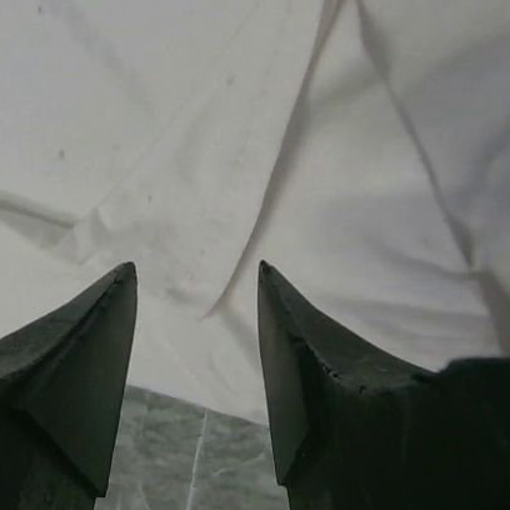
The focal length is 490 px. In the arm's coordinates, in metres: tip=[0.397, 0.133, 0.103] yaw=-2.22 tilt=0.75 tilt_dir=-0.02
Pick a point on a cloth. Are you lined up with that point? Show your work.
Cloth: pixel (356, 104)
Going straight down, the gripper lands at: (296, 206)
Error right in the image ~ 0.023 m
Error up in the image ~ 0.045 m
Image right, in the arm's axes = (cos(yaw), sin(yaw)) = (cos(-2.22), sin(-2.22)) = (-0.605, -0.797)
Image up, in the arm's axes = (-sin(yaw), cos(yaw)) = (0.797, -0.605)
Move = error right * image right + error up * image up = 0.023 * (-0.605, -0.797) + 0.045 * (0.797, -0.605) = (0.022, -0.046) m
New position = tip + move = (0.397, 0.133) + (0.022, -0.046) = (0.419, 0.087) m
Length of the move = sqrt(0.022**2 + (-0.046)**2) = 0.051 m
Lined up (within 0.02 m)? 0.051 >= 0.02, so no
